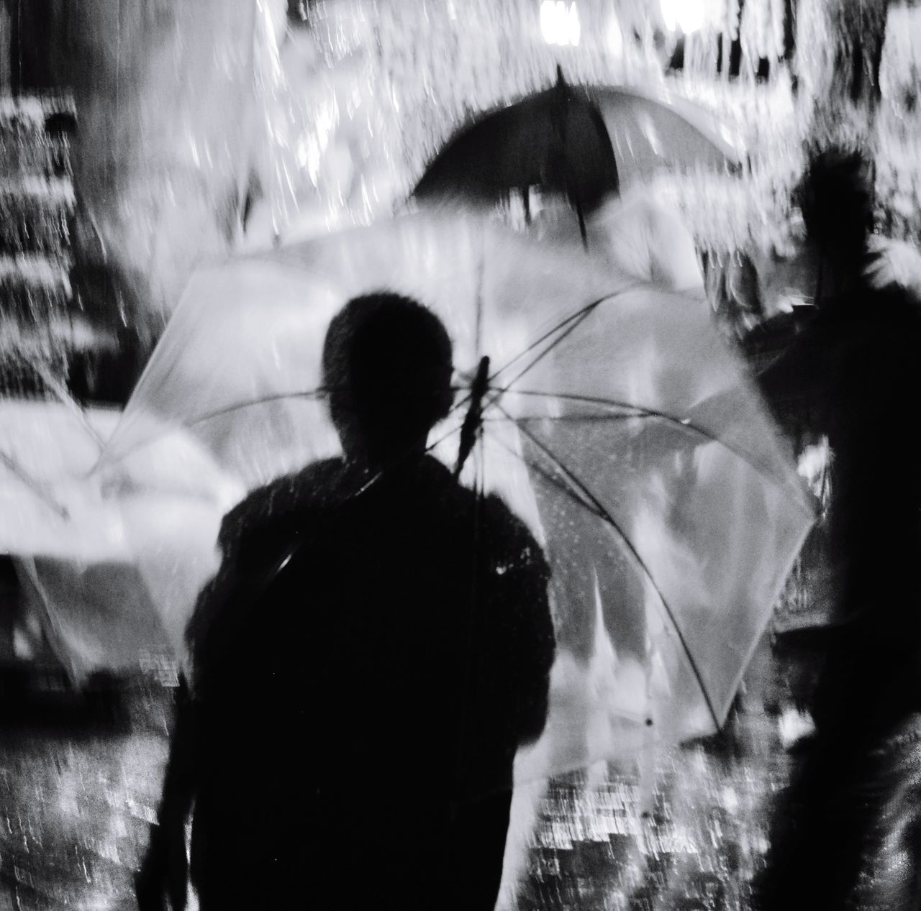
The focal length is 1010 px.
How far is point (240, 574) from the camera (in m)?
1.345
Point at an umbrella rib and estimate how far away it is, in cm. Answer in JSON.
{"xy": [632, 552], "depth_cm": 134.9}
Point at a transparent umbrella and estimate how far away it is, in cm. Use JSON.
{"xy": [537, 436], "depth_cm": 133.1}
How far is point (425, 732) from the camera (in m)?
1.382
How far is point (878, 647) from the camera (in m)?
1.422
